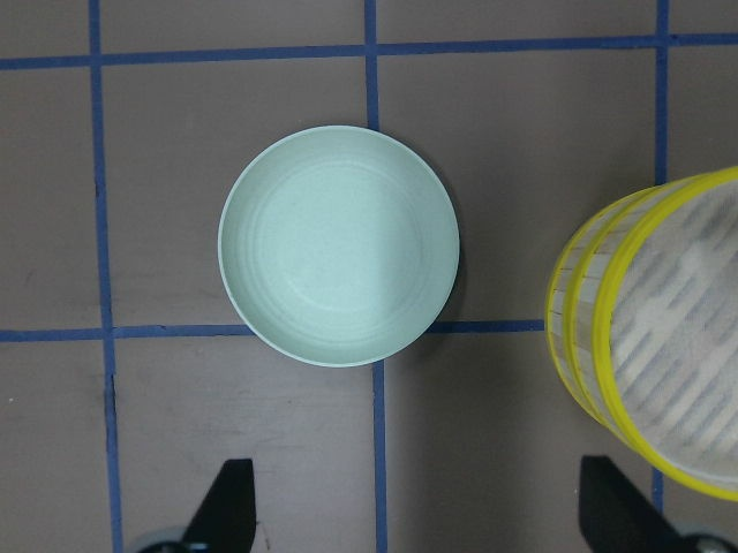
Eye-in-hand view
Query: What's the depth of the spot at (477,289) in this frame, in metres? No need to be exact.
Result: roughly 0.46 metres
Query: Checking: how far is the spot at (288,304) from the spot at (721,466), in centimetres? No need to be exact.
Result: roughly 35 centimetres
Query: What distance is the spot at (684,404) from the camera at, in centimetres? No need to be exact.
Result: roughly 37 centimetres
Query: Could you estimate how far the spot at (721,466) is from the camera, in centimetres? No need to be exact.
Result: roughly 37 centimetres
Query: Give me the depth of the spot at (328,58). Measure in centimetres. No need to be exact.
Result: roughly 46 centimetres
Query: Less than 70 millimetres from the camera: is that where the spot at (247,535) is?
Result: no
